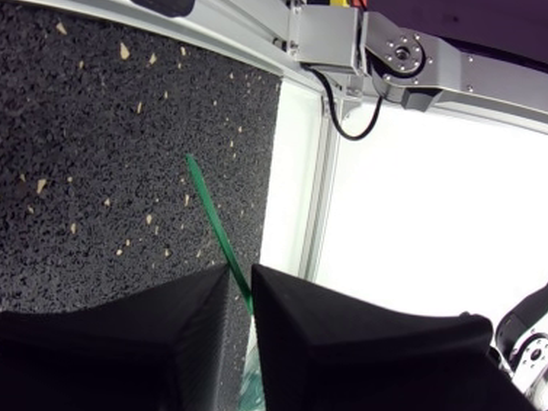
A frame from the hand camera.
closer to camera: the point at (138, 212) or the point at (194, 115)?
the point at (138, 212)
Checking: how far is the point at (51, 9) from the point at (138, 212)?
about 4.4 inches
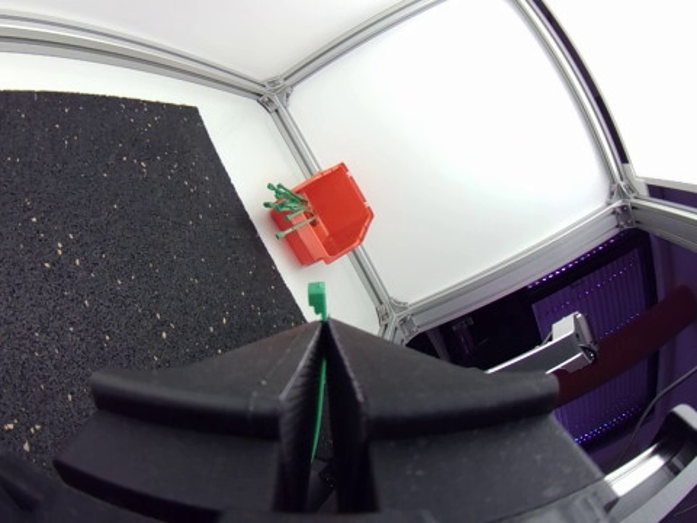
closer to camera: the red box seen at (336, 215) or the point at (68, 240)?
the point at (68, 240)
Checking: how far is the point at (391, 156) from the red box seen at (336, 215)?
about 8.6 inches
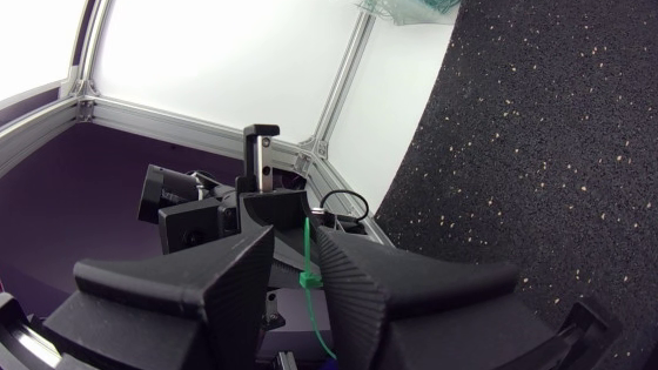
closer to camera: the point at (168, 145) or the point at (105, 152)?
the point at (105, 152)
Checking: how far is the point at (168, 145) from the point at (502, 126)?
about 118.2 inches
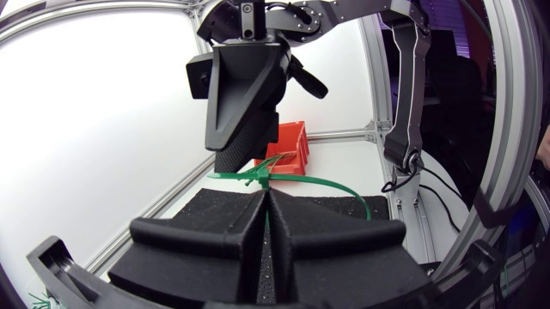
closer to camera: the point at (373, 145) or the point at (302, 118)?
the point at (373, 145)
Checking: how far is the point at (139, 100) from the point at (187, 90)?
about 9.9 inches
